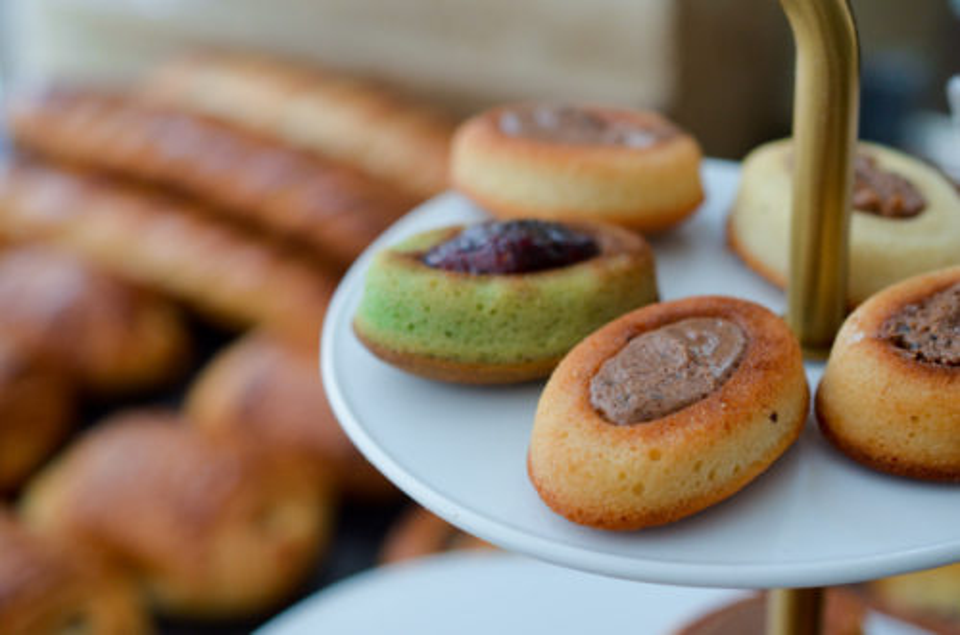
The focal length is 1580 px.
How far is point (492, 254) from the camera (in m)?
0.311
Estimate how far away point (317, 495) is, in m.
0.588
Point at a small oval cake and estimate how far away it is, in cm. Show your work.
Pixel: (500, 298)
Endpoints: (354, 325), (653, 271)
Apparent size = √((653 − 354)² + (325 − 271)²) = 304 px
Physical size ≈ 5.9 cm
Depth = focal length × physical size / apparent size = 1580 × 5.9 / 304 = 30.7 cm
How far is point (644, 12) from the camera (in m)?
0.671
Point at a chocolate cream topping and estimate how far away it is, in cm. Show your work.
Pixel: (580, 127)
Endpoints: (500, 117), (672, 135)
Apparent size = √((672 − 500)² + (135 − 117)²) = 173 px
Physical size ≈ 4.0 cm
Depth = focal length × physical size / apparent size = 1580 × 4.0 / 173 = 36.5 cm
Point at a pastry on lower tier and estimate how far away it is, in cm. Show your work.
Pixel: (185, 513)
Endpoints: (43, 474), (319, 547)
Apparent size = √((319 − 43)² + (547 − 474)²) = 285 px
Physical size ≈ 10.2 cm
Depth = focal length × physical size / apparent size = 1580 × 10.2 / 285 = 56.5 cm
